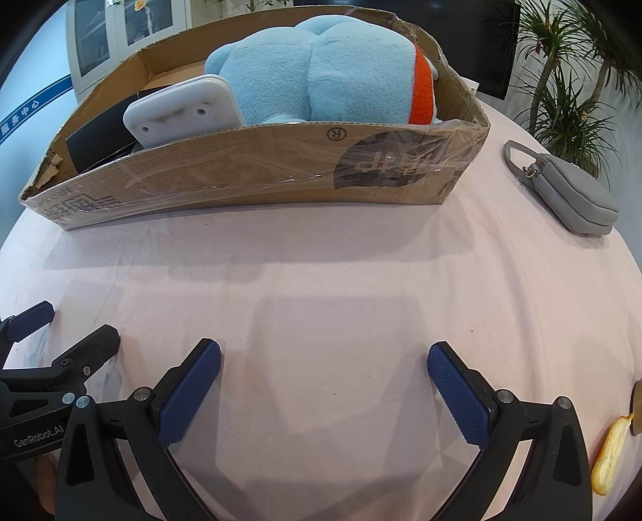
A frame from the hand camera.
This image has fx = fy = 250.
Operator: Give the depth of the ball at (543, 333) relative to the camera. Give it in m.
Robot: There isn't a ball in this view.
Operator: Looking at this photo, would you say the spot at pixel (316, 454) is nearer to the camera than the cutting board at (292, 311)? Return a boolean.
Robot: This image doesn't seem to have a cutting board in it.
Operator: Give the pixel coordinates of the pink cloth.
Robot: (321, 289)
